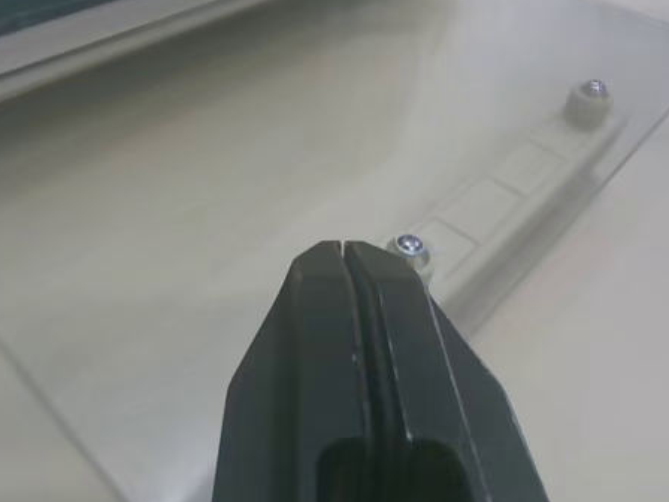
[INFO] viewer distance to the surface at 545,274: 0.178 m
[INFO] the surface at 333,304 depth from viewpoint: 0.073 m
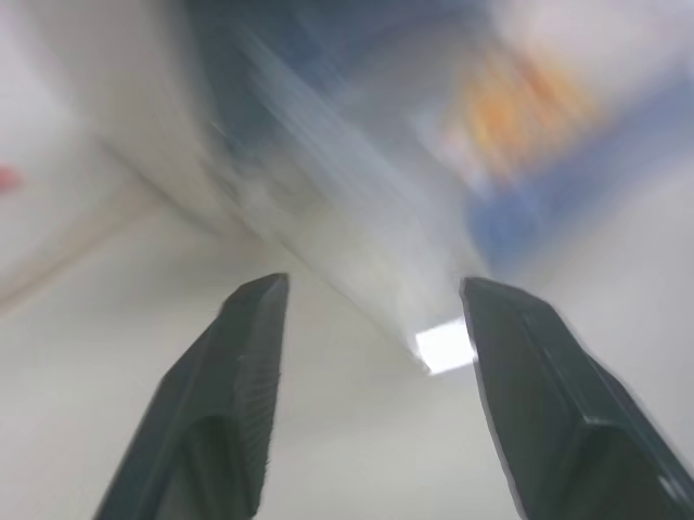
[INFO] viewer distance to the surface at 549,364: 0.063 m
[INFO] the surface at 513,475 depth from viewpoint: 0.073 m
